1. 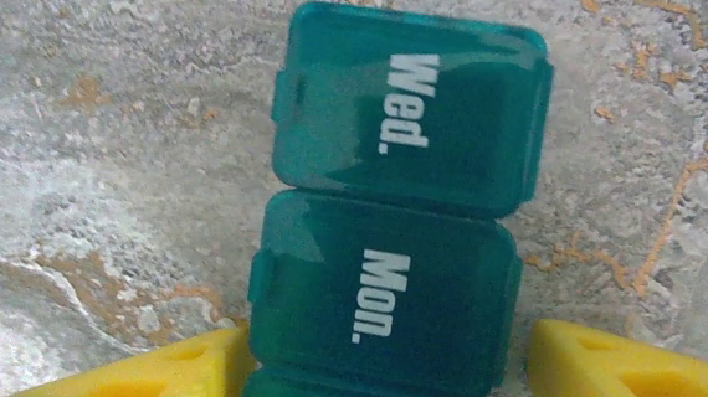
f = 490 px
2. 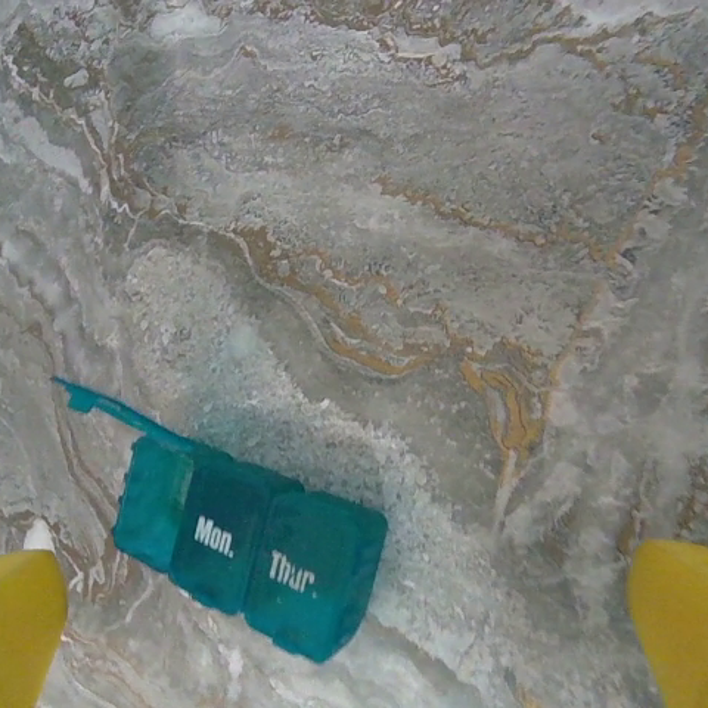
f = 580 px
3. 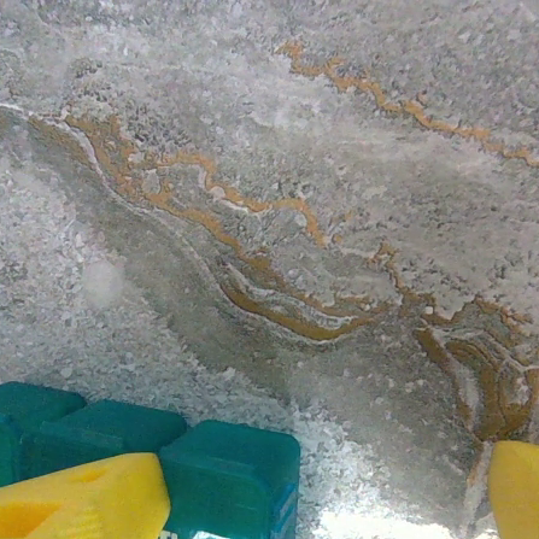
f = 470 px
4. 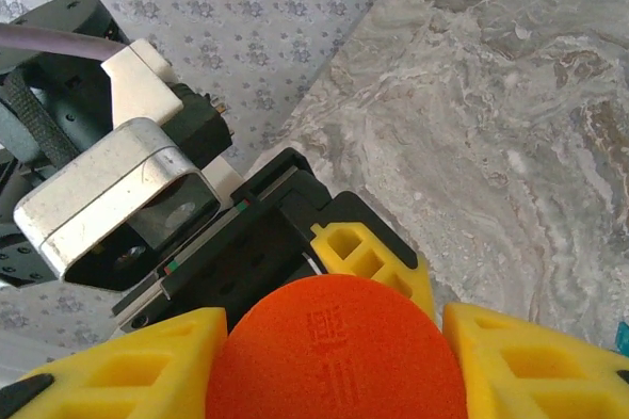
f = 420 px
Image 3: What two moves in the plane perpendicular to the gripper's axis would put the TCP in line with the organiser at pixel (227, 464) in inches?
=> Left by 0.7 inches and up by 0.1 inches
